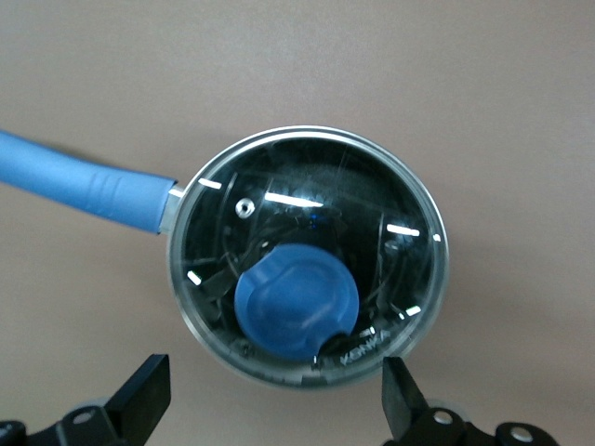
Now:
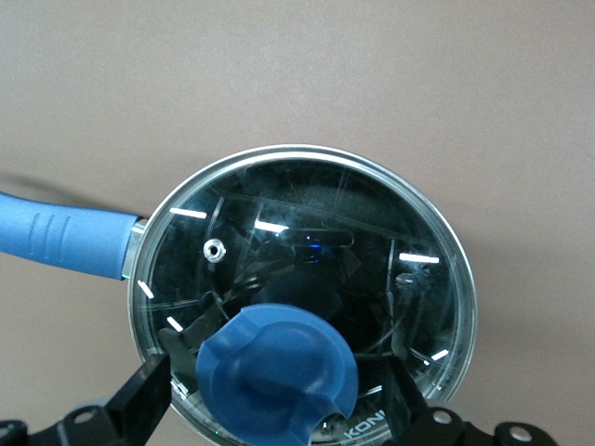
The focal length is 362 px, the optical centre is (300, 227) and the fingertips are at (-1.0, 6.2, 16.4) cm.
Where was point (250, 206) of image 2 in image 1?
[265, 179]
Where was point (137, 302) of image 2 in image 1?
[175, 254]
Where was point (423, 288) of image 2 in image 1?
[405, 254]
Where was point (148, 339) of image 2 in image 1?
[182, 285]
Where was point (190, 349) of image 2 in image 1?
[207, 298]
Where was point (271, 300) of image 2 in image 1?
[296, 242]
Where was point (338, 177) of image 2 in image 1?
[340, 157]
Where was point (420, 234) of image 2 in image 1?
[406, 208]
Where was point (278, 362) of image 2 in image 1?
[298, 290]
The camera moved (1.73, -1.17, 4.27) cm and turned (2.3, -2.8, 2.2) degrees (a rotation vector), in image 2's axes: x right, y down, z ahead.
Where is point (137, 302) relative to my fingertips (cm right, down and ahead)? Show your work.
In image 1: (175, 254)
Lens distortion: small
Without the rotation = (175, 254) rotated by (-2.3, 2.8, -2.2) degrees = (195, 273)
Disparity in x = 195 - 137 = 58 px
Pixels from centre = 195 - 300 = -105 px
Depth = (focal length * move right - pixels from centre * move ahead) / disparity = (362 * 1.73 - (-105) * 4.27) / 58 = (626.26 - (-448.35)) / 58 = 1074.61 / 58 = 18.5 cm
Right of the camera = (x - centre x) * depth / focal length = (137 - 300) * 18.5 / 362 = -8.3 cm
Down from the camera = (y - centre y) * depth / focal length = (302 - 227) * 18.5 / 362 = 3.8 cm
From the fingertips = (right, down, depth) - fingertips = (-8.3, 3.8, 18.5) - (-1.0, 6.2, 16.4) = (-7.3, -2.4, 2.1) cm
Between the fingers? no
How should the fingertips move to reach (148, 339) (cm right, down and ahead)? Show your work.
In image 1: (182, 285)
Lens distortion: small
Without the rotation = (182, 285) rotated by (-2.3, 2.8, -2.2) degrees = (203, 303)
Disparity in x = 203 - 148 = 55 px
Pixels from centre = 203 - 300 = -97 px
Depth = (focal length * move right - pixels from centre * move ahead) / disparity = (362 * 1.73 - (-97) * 4.27) / 55 = (626.26 - (-414.19)) / 55 = 1040.45 / 55 = 18.9 cm
Right of the camera = (x - centre x) * depth / focal length = (148 - 300) * 18.9 / 362 = -7.9 cm
Down from the camera = (y - centre y) * depth / focal length = (339 - 227) * 18.9 / 362 = 5.8 cm
From the fingertips = (right, down, depth) - fingertips = (-7.9, 5.8, 18.9) - (-1.0, 6.2, 16.4) = (-6.9, -0.4, 2.5) cm
Between the fingers? no
